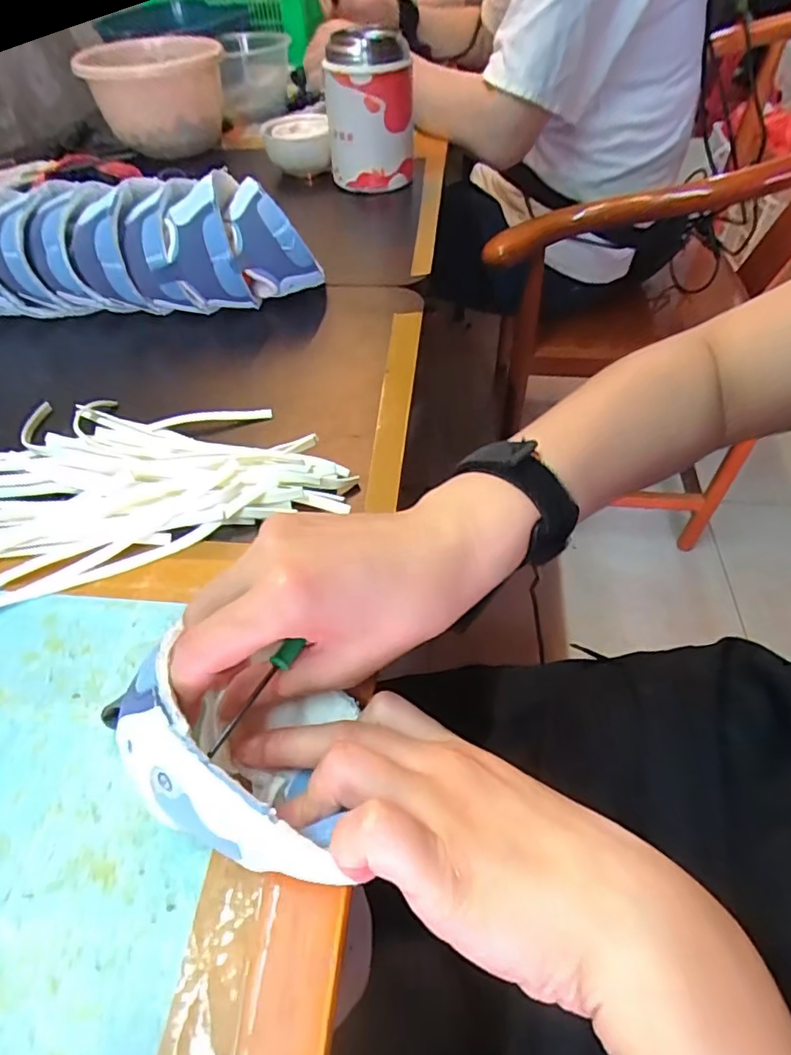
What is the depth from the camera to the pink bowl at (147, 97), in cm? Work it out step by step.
Opposite edges: (72, 72), (220, 72)
Actual size across the view: about 19.1 cm
Apparent size = 220 - 72 = 148 px
Focal length: about 570 px
Distance = focal length * actual size / apparent size = 570 * 19.1 / 148 = 73.6 cm
